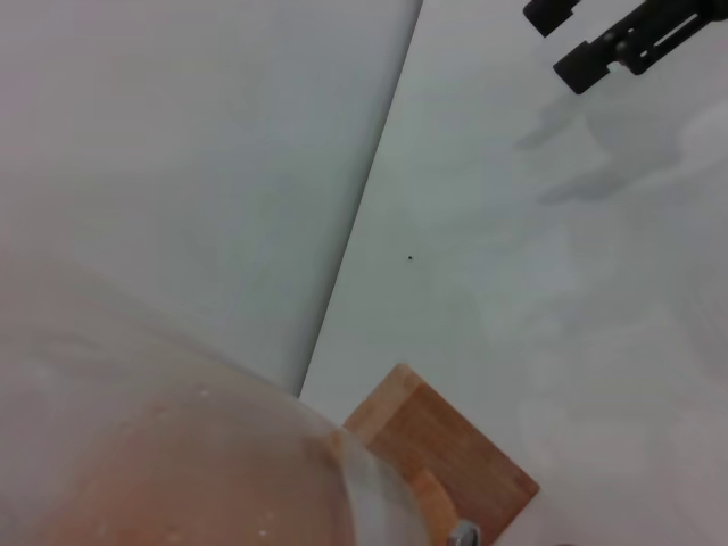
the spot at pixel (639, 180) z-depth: 0.370 meters.
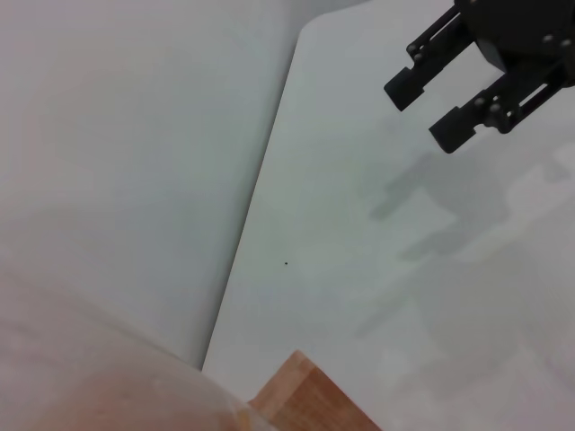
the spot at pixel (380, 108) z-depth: 0.484 meters.
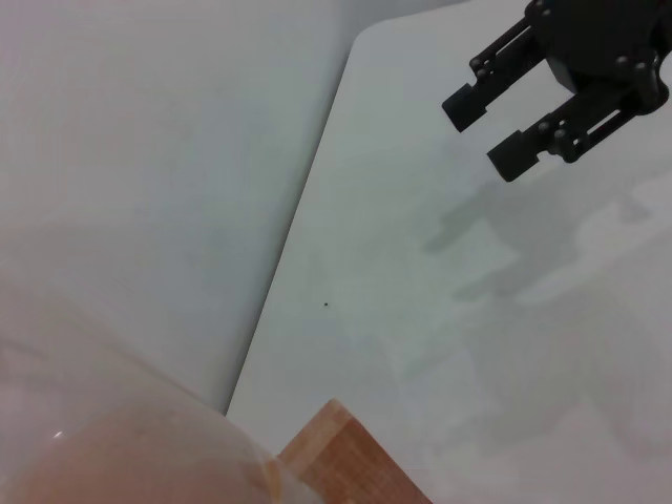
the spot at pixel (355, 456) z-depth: 0.249 meters.
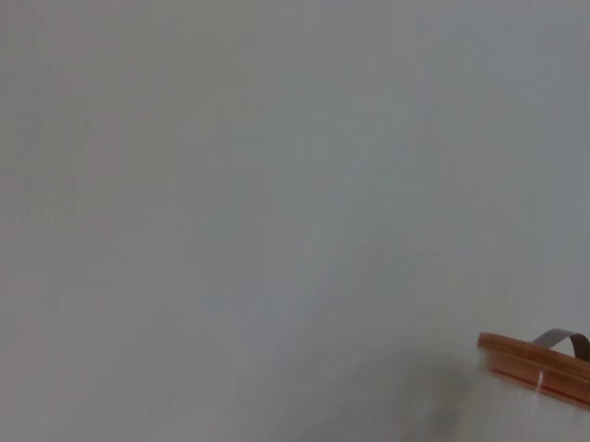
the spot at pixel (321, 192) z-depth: 0.522 meters.
